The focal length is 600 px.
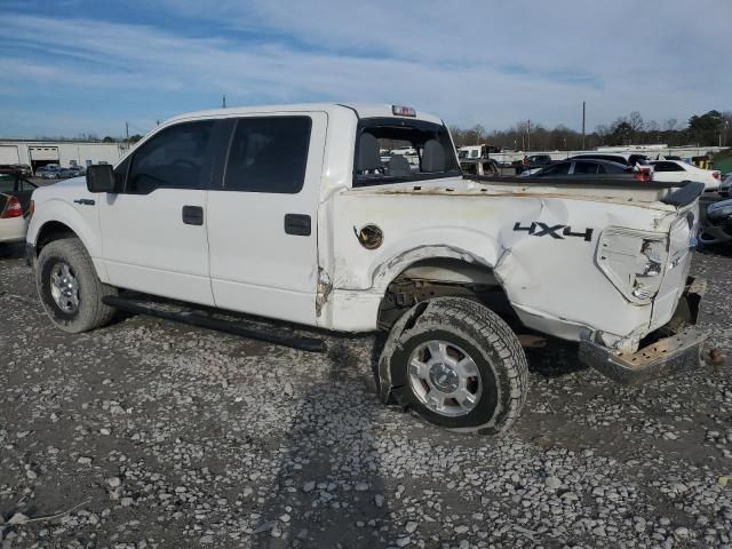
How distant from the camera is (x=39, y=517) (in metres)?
2.90

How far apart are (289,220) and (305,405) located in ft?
4.19

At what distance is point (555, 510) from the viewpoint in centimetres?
290

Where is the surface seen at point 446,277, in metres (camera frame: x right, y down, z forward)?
(0.52, 0.02, 3.85)

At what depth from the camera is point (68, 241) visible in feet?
18.1

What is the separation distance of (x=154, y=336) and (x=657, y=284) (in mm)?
4354

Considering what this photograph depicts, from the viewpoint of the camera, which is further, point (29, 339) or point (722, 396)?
point (29, 339)

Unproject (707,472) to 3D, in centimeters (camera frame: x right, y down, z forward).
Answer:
(182, 106, 318)

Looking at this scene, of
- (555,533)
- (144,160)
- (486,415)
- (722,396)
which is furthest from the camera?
(144,160)

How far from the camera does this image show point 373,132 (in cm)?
433

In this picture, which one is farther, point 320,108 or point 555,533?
point 320,108

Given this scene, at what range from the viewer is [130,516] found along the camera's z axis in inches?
114

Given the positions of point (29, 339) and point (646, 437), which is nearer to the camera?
point (646, 437)

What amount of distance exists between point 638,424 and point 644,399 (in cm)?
42

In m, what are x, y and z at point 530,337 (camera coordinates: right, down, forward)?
(1.03, 0.40, 3.73)

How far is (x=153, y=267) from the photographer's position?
15.9ft

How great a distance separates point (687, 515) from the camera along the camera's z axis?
2832 millimetres

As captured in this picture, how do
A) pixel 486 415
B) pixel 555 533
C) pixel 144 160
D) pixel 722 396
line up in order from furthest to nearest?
pixel 144 160 > pixel 722 396 > pixel 486 415 > pixel 555 533

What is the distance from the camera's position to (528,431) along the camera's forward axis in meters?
3.70

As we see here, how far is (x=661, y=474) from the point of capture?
125 inches

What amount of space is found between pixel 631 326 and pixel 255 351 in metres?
3.17

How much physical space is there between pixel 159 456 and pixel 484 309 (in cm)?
208

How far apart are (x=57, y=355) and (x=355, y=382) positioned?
8.73 ft
